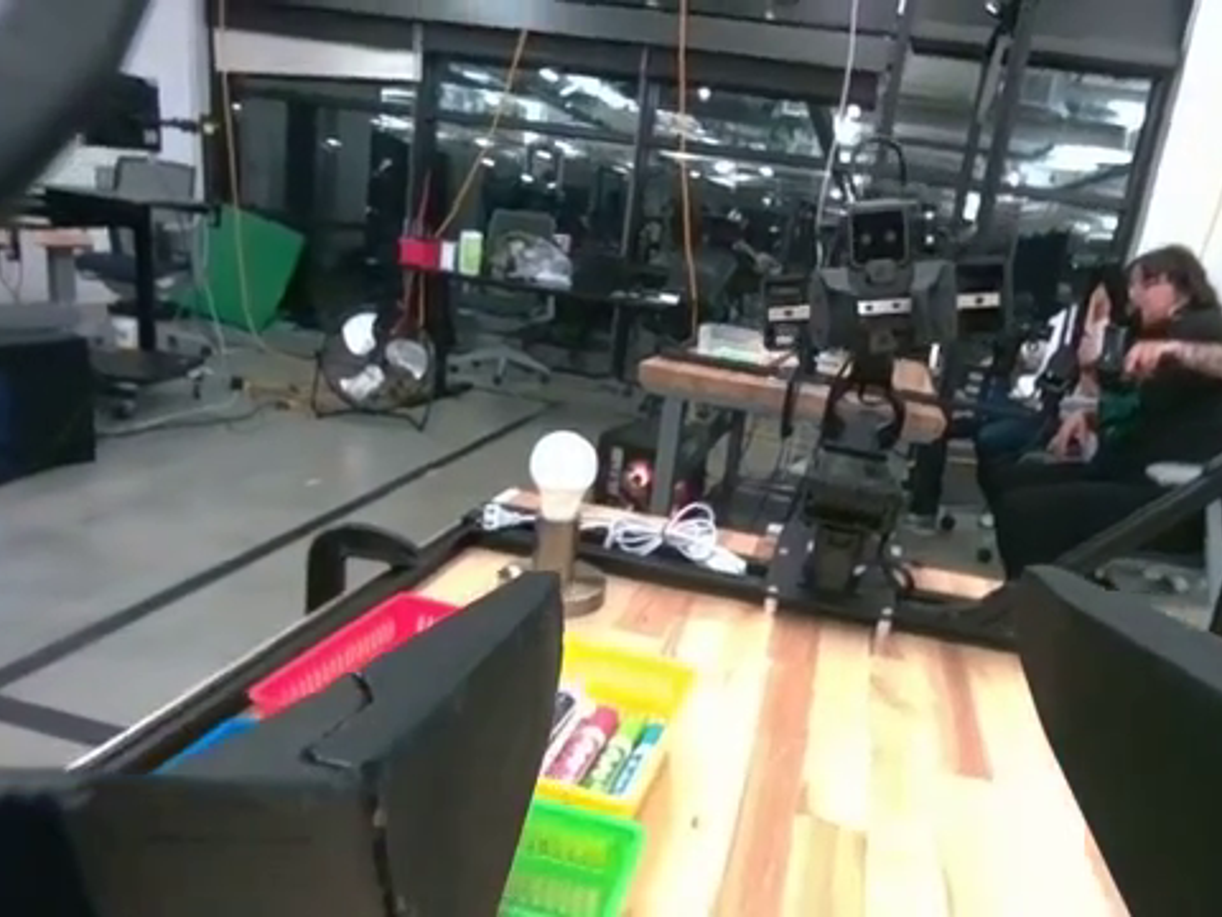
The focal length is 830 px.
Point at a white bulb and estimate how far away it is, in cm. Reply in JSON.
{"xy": [561, 457], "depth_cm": 71.6}
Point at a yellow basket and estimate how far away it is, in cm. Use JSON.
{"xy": [642, 683], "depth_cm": 55.9}
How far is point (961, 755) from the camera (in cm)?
59.9
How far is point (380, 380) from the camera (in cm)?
450.8
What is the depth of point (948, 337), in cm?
62.0
